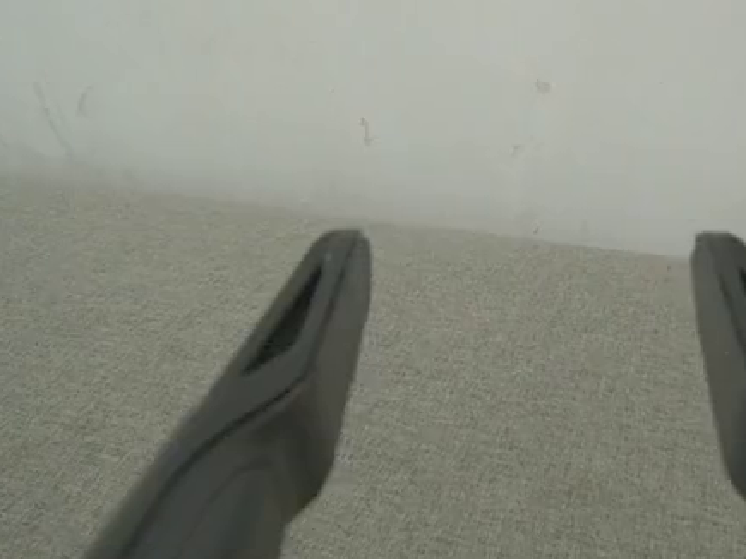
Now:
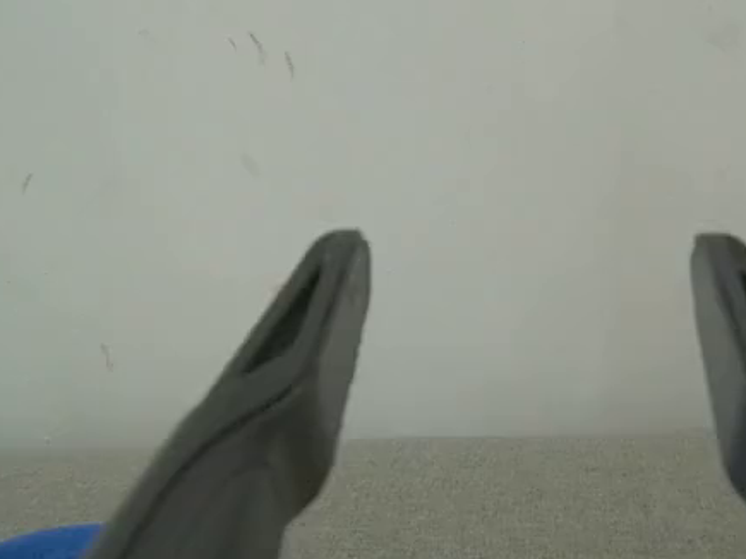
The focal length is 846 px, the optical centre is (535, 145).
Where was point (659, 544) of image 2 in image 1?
out of view
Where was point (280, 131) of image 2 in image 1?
out of view
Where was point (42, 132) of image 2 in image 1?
out of view
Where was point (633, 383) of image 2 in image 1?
out of view
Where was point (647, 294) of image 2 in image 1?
out of view
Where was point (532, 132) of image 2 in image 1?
out of view
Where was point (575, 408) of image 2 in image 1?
out of view
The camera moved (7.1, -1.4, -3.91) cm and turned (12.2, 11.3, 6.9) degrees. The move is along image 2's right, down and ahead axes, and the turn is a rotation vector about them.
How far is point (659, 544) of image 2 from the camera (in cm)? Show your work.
Match in image 1: out of view, so can't triangulate
Estimated depth ≈ 37.1 cm
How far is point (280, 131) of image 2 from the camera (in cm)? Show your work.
Match in image 1: out of view, so can't triangulate
Estimated depth ≈ 51.6 cm
